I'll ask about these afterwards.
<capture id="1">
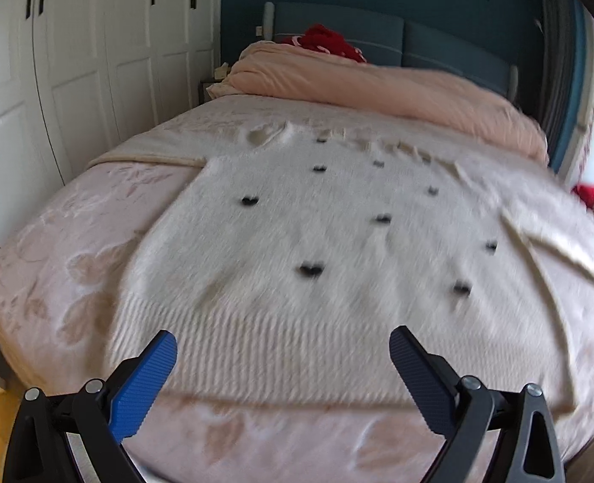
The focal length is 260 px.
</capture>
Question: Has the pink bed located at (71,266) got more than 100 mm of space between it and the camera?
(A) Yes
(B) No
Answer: A

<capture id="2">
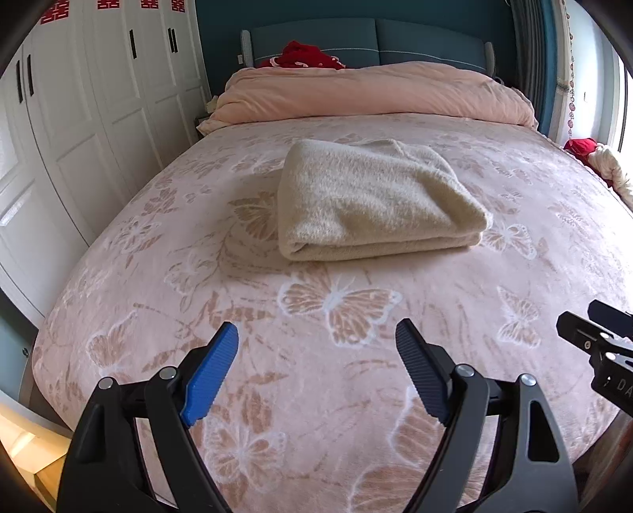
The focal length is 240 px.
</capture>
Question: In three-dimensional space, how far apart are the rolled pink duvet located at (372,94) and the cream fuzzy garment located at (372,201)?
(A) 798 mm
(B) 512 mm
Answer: A

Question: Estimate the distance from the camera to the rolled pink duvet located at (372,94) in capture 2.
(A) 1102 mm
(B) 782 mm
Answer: B

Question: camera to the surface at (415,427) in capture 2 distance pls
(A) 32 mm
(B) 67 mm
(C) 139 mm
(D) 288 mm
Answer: C

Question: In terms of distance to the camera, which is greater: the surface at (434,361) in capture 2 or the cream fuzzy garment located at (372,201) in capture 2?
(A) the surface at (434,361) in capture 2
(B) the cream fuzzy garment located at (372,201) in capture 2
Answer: B

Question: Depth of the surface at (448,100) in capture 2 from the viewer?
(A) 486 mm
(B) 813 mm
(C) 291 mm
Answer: B

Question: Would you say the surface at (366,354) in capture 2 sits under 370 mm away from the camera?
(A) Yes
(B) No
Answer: A

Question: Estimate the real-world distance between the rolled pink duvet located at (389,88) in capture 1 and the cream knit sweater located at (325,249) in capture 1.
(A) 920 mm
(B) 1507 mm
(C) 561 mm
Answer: A

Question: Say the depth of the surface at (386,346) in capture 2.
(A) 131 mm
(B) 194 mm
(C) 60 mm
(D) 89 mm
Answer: B

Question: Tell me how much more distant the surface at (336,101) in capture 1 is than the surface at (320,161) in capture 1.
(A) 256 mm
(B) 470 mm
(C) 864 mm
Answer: B

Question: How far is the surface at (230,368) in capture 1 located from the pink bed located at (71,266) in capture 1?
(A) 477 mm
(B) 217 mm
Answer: B

